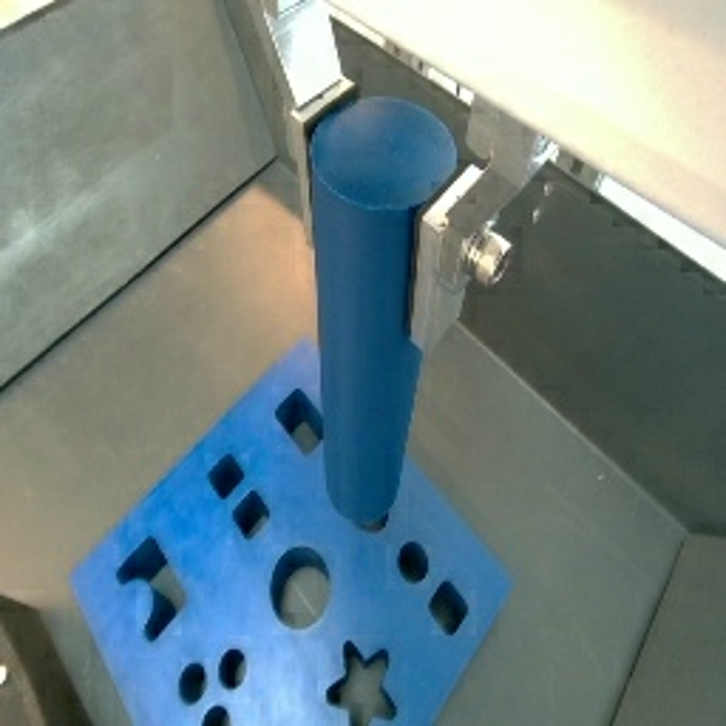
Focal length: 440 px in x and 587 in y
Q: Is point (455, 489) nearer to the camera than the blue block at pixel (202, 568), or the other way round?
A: the blue block at pixel (202, 568)
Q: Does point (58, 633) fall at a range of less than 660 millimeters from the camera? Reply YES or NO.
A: YES
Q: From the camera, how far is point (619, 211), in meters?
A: 0.283 meters
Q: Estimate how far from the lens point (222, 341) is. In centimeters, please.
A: 45.0 centimeters
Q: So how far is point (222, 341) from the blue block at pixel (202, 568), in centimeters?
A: 18.6 centimeters
